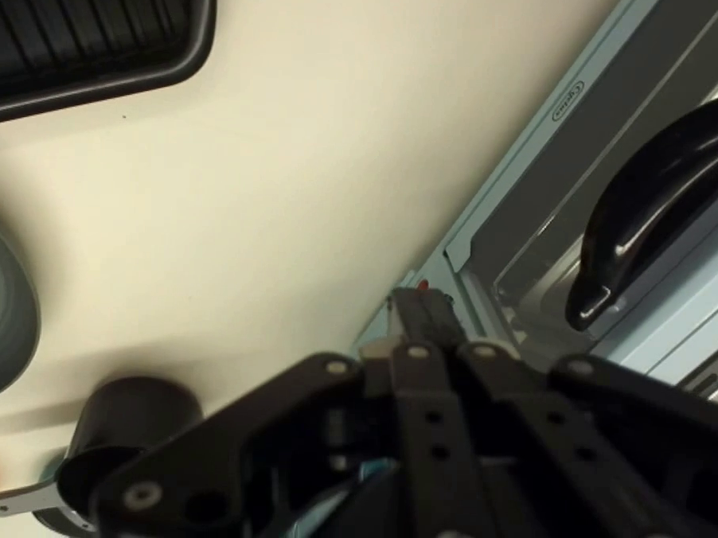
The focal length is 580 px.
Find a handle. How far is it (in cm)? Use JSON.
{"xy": [691, 161], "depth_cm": 21.9}
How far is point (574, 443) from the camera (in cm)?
9.1
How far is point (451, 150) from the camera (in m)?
0.414
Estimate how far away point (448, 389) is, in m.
0.110
